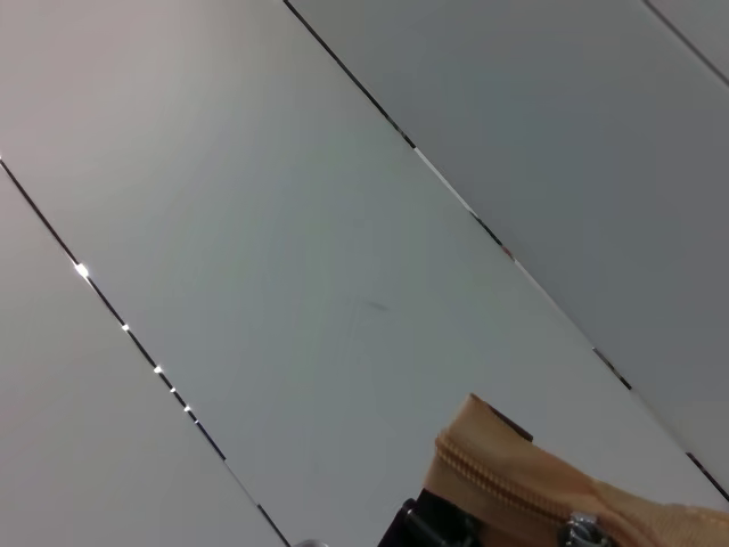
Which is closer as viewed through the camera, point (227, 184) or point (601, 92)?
point (601, 92)

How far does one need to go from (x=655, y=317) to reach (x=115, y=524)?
611mm

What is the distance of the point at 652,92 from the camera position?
2.259ft

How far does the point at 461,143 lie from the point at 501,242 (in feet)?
0.41

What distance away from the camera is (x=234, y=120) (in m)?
0.82

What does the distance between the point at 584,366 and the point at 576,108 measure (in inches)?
11.30

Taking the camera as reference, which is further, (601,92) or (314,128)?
(314,128)

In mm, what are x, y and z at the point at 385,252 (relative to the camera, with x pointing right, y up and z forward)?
(16, 27, 811)

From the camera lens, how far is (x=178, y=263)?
0.79 meters

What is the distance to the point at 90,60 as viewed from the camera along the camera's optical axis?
0.82m

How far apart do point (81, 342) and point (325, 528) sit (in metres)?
0.33

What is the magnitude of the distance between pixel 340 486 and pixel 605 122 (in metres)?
0.47

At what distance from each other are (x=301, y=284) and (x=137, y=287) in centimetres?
18.3

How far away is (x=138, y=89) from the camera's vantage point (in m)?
0.82

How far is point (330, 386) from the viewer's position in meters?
0.77

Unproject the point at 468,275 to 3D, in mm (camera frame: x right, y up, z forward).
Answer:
(114, 0, 810)

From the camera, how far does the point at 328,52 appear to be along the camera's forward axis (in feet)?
2.75

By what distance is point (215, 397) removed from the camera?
0.76m

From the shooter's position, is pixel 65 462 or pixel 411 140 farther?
pixel 411 140

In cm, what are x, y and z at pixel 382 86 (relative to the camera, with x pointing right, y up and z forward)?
(1.2, 22.5, 82.4)

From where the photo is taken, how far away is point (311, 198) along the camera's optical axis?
816mm
